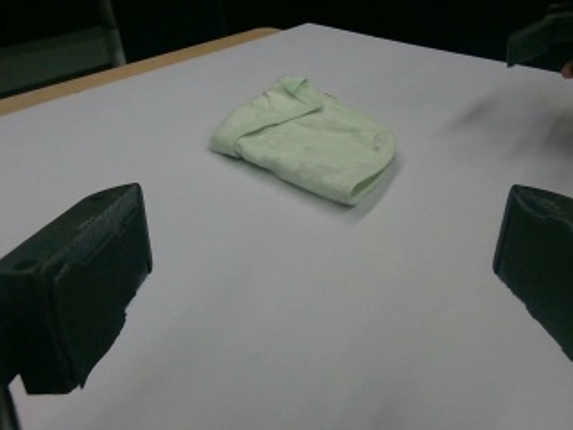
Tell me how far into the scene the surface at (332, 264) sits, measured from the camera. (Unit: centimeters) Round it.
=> Approximately 22 cm
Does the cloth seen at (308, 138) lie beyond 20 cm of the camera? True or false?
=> True
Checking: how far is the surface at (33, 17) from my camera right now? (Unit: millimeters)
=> Approximately 1790 mm
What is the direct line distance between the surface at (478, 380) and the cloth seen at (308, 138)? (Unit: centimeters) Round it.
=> Approximately 20 cm
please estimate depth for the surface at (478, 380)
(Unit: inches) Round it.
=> Approximately 6 in
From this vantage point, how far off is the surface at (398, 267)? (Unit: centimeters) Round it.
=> Approximately 22 cm
